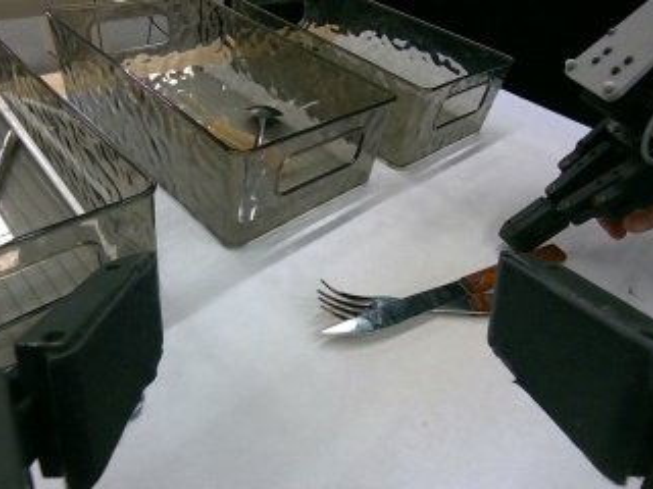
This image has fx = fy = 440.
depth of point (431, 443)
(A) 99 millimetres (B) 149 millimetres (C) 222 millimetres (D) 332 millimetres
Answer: C
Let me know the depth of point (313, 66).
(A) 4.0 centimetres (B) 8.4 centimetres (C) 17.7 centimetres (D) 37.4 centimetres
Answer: D
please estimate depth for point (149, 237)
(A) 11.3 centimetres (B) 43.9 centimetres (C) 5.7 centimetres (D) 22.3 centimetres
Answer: D
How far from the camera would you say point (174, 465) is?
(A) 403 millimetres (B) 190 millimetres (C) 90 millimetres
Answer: B
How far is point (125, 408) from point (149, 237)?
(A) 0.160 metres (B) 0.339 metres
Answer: A
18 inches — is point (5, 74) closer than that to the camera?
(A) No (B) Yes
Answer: B
